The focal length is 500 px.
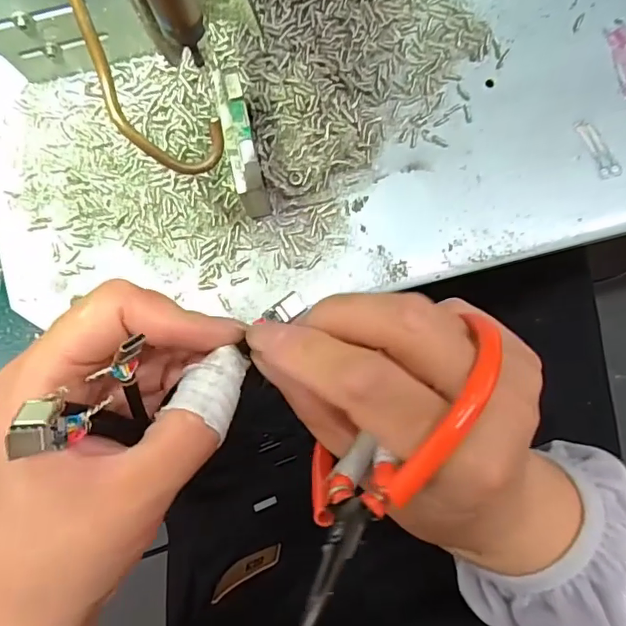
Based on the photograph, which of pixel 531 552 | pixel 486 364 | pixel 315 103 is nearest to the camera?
pixel 486 364

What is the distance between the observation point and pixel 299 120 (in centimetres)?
22.4

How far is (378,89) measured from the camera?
23.3 cm

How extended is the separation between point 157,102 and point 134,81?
0.58 inches

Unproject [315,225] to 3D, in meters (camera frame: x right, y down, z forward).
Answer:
(0.001, -0.040, 0.229)

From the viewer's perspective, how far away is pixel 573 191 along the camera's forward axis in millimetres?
230

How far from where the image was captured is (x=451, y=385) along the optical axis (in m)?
0.141

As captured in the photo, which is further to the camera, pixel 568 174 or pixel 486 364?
pixel 568 174

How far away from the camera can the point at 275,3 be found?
0.231 meters

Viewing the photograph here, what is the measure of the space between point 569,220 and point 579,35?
88 mm

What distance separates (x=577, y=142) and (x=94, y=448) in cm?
23.6

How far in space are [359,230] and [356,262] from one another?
0.015m

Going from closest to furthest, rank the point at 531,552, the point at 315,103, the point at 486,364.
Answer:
the point at 486,364
the point at 531,552
the point at 315,103

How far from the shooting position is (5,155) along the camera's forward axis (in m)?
0.231

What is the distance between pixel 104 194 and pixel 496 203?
179mm

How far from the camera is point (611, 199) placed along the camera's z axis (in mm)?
229

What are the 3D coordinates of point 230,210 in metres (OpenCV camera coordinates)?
(-0.037, -0.046, 0.227)

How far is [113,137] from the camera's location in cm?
23.1

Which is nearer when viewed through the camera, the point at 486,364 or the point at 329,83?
the point at 486,364

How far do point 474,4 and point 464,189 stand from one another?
0.293 ft

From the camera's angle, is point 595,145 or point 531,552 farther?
point 595,145

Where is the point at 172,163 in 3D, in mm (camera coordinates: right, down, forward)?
(-45, -47, 159)

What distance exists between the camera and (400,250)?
0.750 ft
